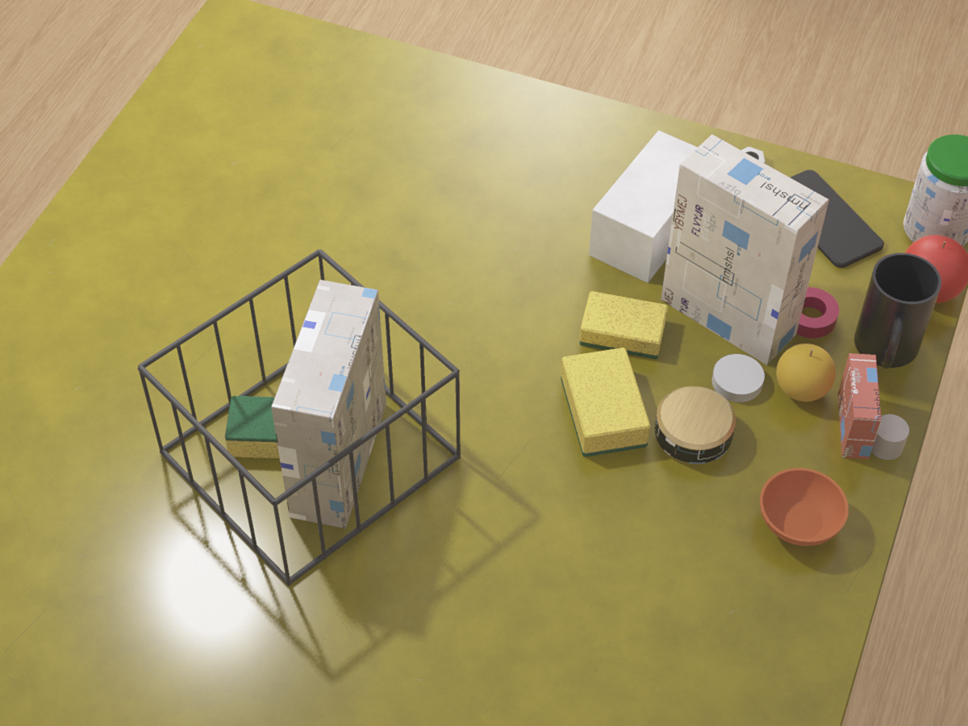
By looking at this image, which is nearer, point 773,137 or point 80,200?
point 80,200

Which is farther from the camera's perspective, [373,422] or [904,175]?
[904,175]

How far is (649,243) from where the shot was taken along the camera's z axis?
1873 mm

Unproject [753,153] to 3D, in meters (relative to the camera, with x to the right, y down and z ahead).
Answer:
(0.335, -0.260, 2.039)

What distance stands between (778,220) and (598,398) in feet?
0.890

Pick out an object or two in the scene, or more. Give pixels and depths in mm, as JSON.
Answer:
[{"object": "cylinder", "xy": [890, 437], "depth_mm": 1748}]

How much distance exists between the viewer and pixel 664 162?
1.937 m

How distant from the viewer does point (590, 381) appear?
1787 mm

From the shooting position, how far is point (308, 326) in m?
1.630

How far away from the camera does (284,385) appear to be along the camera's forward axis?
158.5cm

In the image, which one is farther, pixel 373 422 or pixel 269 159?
pixel 269 159

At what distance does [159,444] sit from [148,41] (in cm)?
164.8

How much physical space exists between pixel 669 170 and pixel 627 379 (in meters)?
0.288

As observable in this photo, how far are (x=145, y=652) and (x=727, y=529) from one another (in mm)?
607

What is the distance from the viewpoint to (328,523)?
5.621 feet

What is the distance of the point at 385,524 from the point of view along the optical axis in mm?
1718

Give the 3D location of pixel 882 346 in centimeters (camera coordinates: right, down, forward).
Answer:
(44.4, -1.8, 182.5)

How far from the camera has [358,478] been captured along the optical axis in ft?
5.689
